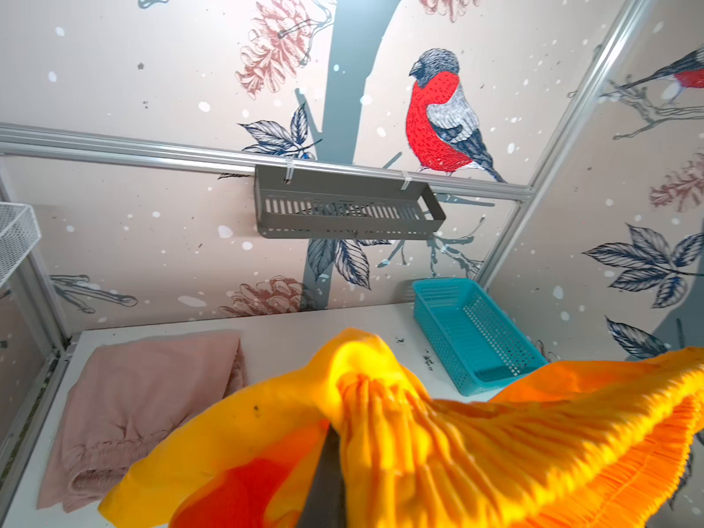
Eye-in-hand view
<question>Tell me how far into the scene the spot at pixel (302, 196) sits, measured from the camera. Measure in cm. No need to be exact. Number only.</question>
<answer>63</answer>
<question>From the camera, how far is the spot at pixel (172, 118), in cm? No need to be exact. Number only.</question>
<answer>52</answer>
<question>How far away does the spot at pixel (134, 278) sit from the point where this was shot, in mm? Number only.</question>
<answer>665</answer>
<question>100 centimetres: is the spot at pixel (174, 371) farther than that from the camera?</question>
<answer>No</answer>
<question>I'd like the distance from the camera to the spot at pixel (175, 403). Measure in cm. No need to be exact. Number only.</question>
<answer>56</answer>
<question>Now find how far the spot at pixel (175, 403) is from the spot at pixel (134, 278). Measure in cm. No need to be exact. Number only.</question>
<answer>28</answer>
